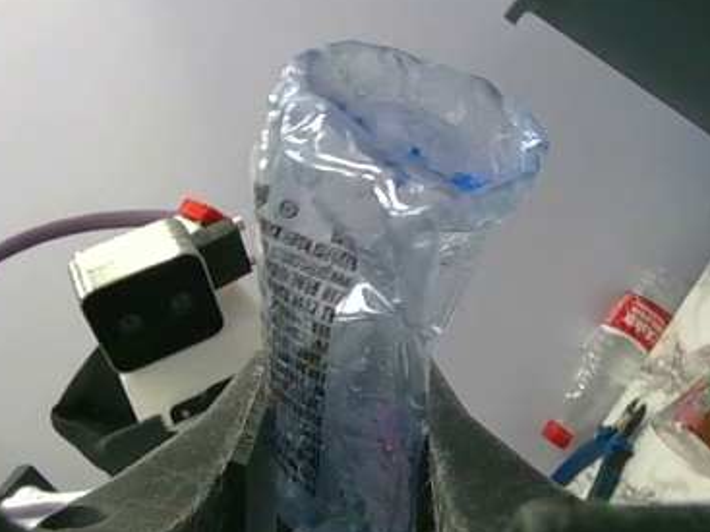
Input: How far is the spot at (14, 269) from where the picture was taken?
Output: ~0.782 metres.
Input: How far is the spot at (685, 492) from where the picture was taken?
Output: ~0.601 metres.
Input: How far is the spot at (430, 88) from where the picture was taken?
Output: ~0.120 metres.
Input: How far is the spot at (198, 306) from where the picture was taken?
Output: ~0.265 metres.
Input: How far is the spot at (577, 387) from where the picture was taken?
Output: ~0.823 metres.
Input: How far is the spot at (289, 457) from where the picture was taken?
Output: ~0.121 metres.
